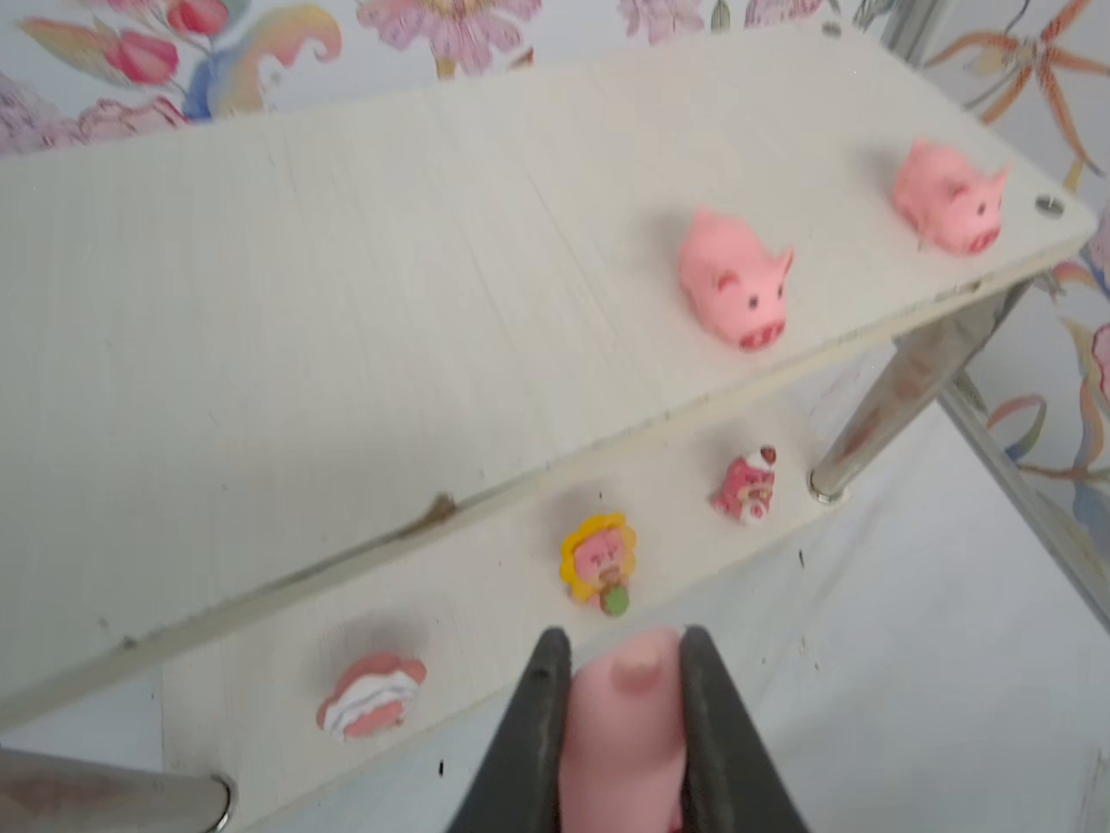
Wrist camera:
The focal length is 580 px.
[request] Splitting the picture with one vertical line so the pink pig and the white-pink toy land on different sides, which side gets the white-pink toy: right or left?
[reply] left
[request] If this shot were printed on clear film and looked at from the back, would the pink pig appear on the right or left of the white-pink toy?
[reply] left
[request] Does the white-pink toy fall short of being as far from the camera as the pink pig?
[reply] no
